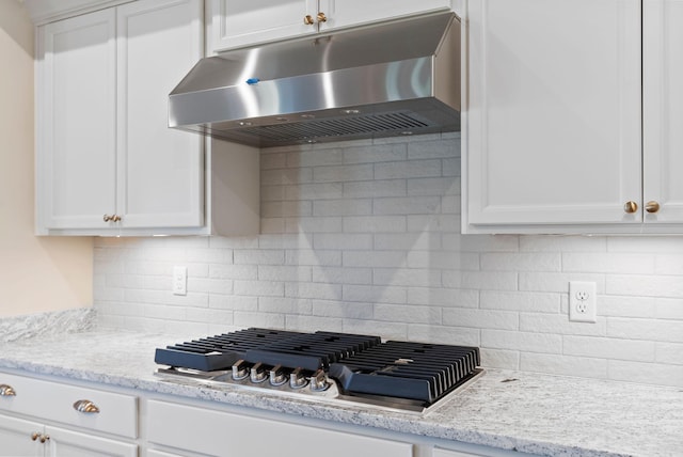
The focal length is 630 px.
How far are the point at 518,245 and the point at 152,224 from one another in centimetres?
134

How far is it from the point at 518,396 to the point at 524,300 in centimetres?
40

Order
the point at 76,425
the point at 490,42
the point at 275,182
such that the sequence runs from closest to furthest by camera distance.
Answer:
the point at 490,42 < the point at 76,425 < the point at 275,182

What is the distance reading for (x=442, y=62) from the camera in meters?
1.74

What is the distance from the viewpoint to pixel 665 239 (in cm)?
186

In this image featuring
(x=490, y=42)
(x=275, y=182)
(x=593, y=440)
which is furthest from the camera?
(x=275, y=182)

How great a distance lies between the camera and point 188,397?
6.23 feet

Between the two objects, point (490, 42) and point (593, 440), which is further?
point (490, 42)

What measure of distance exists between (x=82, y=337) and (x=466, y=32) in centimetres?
204

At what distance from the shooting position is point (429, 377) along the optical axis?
1668 mm

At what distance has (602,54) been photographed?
1.62 meters

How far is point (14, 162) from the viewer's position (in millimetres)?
2678

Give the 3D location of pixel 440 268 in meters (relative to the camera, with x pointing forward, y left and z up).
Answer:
(2.22, -0.35, -0.14)

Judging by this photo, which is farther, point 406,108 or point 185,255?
point 185,255

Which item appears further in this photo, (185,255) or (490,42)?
(185,255)

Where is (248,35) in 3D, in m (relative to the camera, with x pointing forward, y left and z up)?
(2.17, 0.32, 0.67)

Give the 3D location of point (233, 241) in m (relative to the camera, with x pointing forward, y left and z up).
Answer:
(2.64, 0.46, -0.06)

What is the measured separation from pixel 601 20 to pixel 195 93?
122 centimetres

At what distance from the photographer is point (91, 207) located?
256cm

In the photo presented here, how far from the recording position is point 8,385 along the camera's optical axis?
7.55 ft

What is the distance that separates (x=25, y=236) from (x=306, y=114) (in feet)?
5.08

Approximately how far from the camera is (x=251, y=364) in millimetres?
1987

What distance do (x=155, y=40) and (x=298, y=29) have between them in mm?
664
